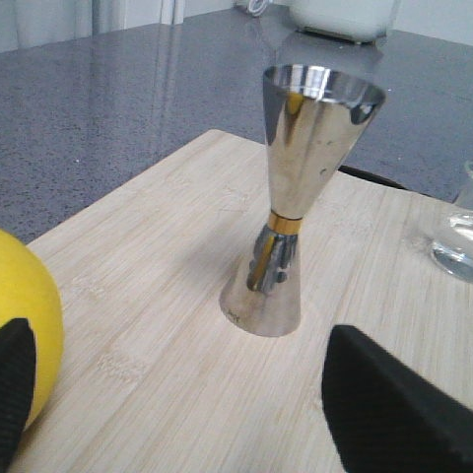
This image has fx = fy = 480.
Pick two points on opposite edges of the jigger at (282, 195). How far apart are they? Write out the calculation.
Physical size ~ 12.1 cm
Edges: (234, 322), (330, 70)
Size in pixels = sqrt((330 - 234)**2 + (322 - 70)**2) = 270 px
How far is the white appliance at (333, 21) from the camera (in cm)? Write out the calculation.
Physical size ~ 18.9 cm
Edges: (295, 21), (392, 21)
Size in pixels = 392 - 295 = 97 px
Depth = focal length * physical size / size in pixels = 480 * 18.9 / 97 = 93.5 cm
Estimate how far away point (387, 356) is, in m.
0.096
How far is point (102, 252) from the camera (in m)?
0.266
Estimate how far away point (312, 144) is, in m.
0.179
